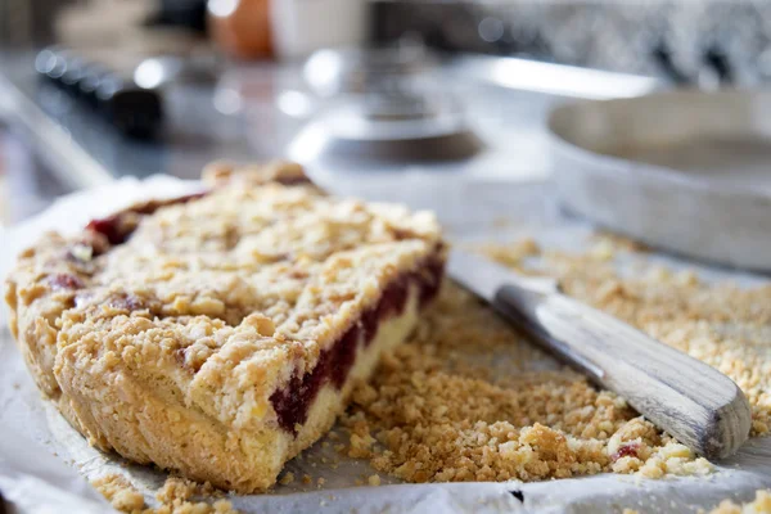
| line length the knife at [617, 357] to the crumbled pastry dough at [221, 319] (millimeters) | 129 |
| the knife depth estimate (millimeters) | 383 |
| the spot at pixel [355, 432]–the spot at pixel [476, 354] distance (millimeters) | 67 |
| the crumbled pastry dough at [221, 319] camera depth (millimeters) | 381 |
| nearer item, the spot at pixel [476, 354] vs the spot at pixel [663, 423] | spot at pixel [663, 423] |
